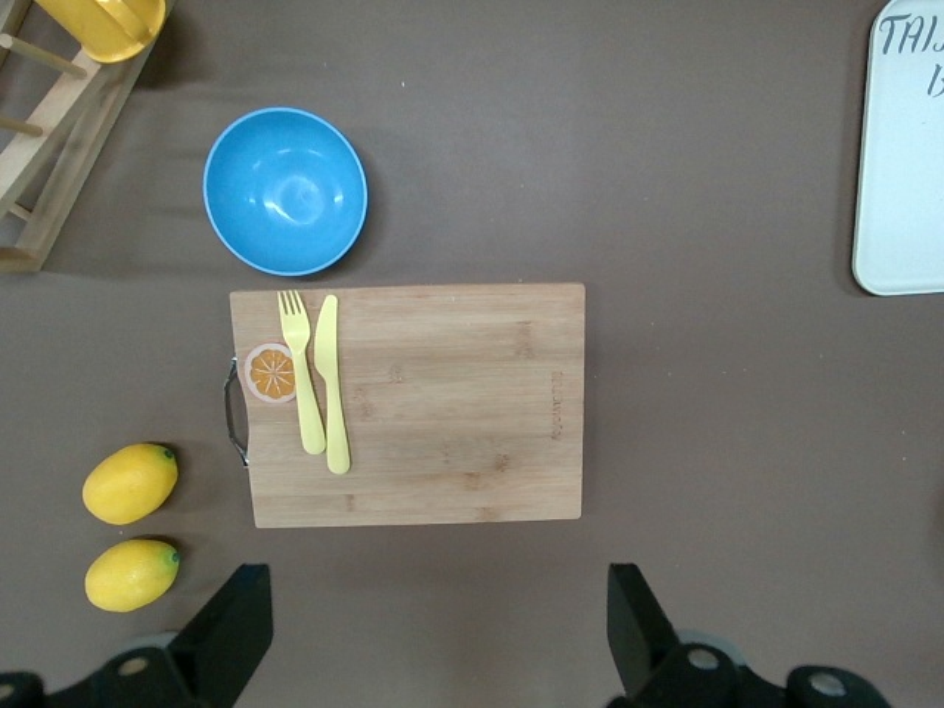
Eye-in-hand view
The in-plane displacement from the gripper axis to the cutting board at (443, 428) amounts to 23 millimetres left and 39 millimetres down.
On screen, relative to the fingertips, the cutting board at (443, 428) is higher.
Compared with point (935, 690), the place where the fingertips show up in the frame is higher.
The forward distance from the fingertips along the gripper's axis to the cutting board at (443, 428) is 394 millimetres.
